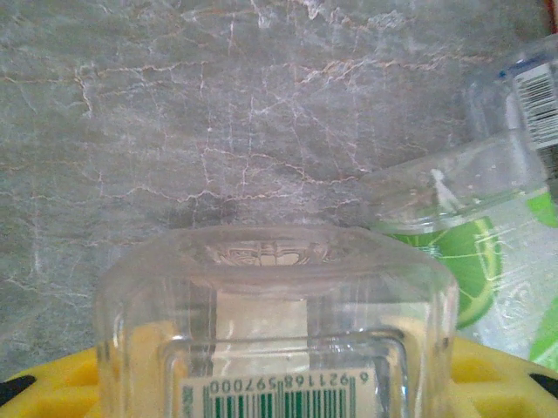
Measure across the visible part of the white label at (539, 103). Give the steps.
True size ≈ 3.1 cm
Edge pixels: (529, 70), (552, 145)
Size in pixels = √((552 − 529)² + (145 − 70)²) = 78 px
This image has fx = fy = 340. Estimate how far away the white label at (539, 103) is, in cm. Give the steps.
Depth = focal length × true size / size in pixels = 340 × 3.1 / 78 = 13.5 cm
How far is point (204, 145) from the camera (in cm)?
15.1
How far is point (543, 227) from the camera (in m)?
0.12
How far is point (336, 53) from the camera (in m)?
0.17
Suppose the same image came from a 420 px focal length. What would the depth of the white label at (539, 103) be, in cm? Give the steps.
Depth = focal length × true size / size in pixels = 420 × 3.1 / 78 = 16.7 cm
